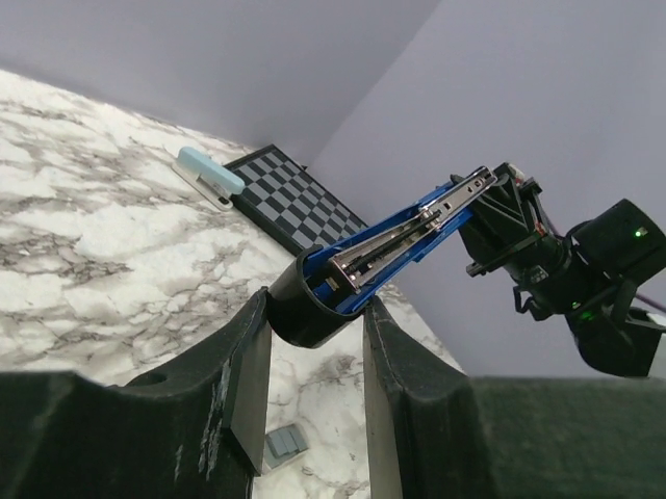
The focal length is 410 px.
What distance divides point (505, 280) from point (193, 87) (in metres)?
0.669

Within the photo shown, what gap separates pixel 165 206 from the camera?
20.61 inches

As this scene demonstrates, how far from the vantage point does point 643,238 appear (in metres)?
0.367

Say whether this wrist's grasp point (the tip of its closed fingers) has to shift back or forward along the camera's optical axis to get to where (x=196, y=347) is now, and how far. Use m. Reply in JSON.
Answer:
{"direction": "back", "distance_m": 0.055}

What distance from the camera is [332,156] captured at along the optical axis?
3.324 ft

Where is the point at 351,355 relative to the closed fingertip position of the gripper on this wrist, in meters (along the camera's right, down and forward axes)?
(0.028, 0.121, 0.416)

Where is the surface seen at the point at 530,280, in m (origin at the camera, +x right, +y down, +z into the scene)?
(0.189, 0.025, 0.395)

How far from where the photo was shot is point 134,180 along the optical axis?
1.703ft

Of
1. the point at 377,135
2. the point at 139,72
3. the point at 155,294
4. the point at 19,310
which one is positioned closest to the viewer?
the point at 19,310

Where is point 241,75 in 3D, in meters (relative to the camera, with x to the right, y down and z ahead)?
(-0.168, -0.320, 0.725)

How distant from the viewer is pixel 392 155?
92.5 cm

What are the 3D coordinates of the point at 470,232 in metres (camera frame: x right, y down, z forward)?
(0.118, -0.019, 0.356)

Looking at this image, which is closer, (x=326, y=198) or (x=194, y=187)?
(x=194, y=187)

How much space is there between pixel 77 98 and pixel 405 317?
2.086ft

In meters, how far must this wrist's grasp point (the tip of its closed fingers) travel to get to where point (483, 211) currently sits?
0.240

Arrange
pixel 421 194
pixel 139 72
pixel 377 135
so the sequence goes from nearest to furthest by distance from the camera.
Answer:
pixel 139 72 → pixel 421 194 → pixel 377 135

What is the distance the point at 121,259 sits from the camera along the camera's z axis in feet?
1.350

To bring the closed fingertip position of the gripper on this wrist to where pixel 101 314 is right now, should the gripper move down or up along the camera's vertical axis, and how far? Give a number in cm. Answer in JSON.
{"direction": "down", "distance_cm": 3.4}

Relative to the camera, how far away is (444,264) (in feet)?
2.800

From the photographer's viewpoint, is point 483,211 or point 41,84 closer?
point 483,211

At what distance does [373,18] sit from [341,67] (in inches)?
4.30

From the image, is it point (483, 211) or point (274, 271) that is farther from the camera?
point (274, 271)

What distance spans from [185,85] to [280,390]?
1.723 feet

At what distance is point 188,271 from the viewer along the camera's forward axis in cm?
46.6

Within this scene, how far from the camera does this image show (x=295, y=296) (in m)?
0.119

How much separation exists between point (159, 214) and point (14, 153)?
154 millimetres

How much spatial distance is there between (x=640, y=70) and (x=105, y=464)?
0.891m
